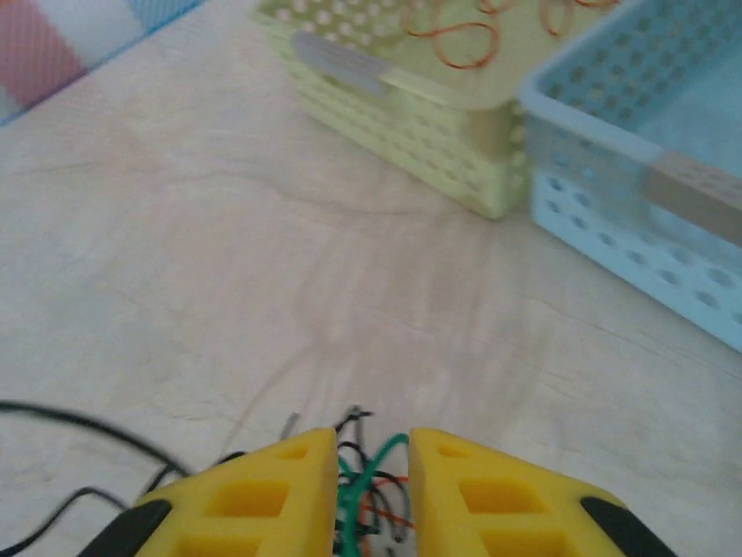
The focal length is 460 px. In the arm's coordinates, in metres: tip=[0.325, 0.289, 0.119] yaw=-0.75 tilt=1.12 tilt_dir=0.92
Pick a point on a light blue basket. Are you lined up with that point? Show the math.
Light blue basket: pixel (634, 110)
Where the gripper would land if lowered straight down: (428, 533)
Error right in the picture ≈ 0.134 m
Error up in the picture ≈ 0.194 m
Picture right, in the arm's axes = (cos(yaw), sin(yaw)) = (cos(-0.75), sin(-0.75)) = (0.732, -0.682)
Picture up, in the arm's axes = (-sin(yaw), cos(yaw)) = (0.682, 0.732)
Move = error right × picture right + error up × picture up = 0.134 × (0.732, -0.682) + 0.194 × (0.682, 0.732) = (0.230, 0.051) m
New position = tip + move = (0.325, 0.289) + (0.230, 0.051) = (0.555, 0.340) m
Length of the move = √(0.230² + 0.051²) = 0.236 m
Lined up (within 0.02 m)? 0.236 ≥ 0.02, so no
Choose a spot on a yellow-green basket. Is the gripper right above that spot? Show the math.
Yellow-green basket: pixel (375, 81)
Where the gripper would land if lowered straight down: (428, 533)
Error right in the picture ≈ -0.001 m
Error up in the picture ≈ 0.180 m
Picture right, in the arm's axes = (cos(yaw), sin(yaw)) = (cos(-0.75), sin(-0.75)) = (0.732, -0.682)
Picture up, in the arm's axes = (-sin(yaw), cos(yaw)) = (0.682, 0.732)
Move = error right × picture right + error up × picture up = -0.001 × (0.732, -0.682) + 0.180 × (0.682, 0.732) = (0.122, 0.132) m
New position = tip + move = (0.325, 0.289) + (0.122, 0.132) = (0.447, 0.421) m
Length of the move = √(0.122² + 0.132²) = 0.180 m
Lined up (within 0.02 m)? 0.180 ≥ 0.02, so no
